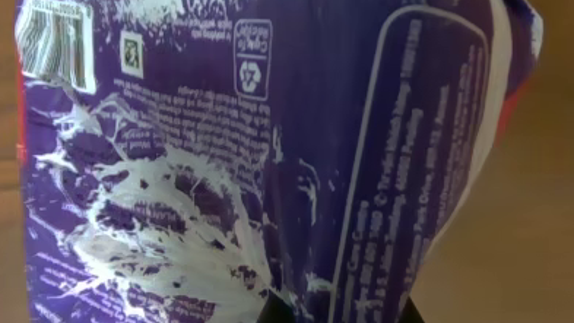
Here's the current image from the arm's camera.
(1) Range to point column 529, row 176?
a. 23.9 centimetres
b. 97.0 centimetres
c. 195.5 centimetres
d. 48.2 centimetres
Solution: a
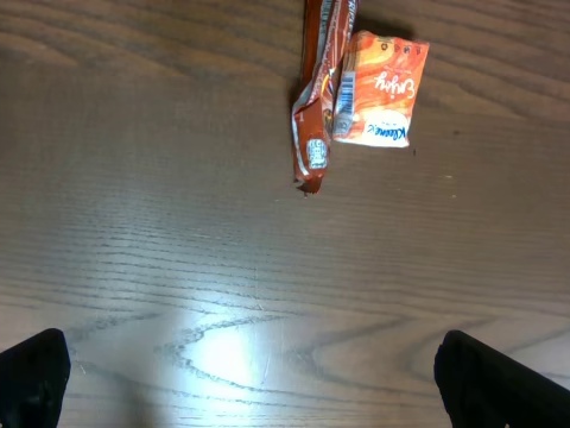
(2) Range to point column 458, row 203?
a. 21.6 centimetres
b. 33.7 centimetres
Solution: b
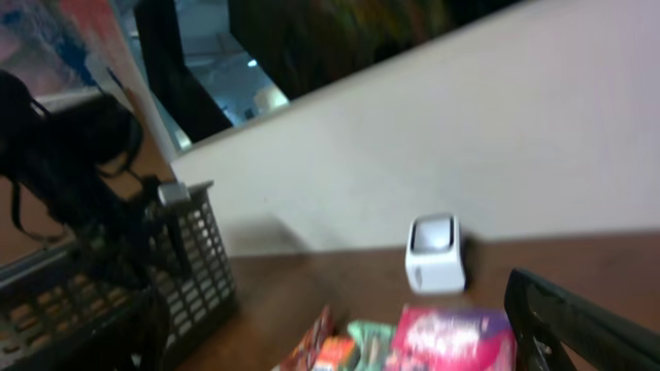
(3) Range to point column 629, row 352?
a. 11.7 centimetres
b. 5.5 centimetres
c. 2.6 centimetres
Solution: b
